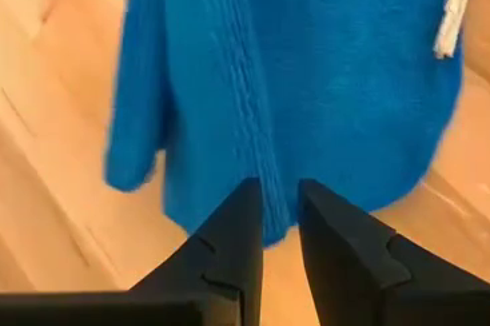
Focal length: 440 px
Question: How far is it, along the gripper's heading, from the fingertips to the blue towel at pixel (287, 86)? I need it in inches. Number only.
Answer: 1.8

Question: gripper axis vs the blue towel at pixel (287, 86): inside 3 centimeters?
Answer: yes

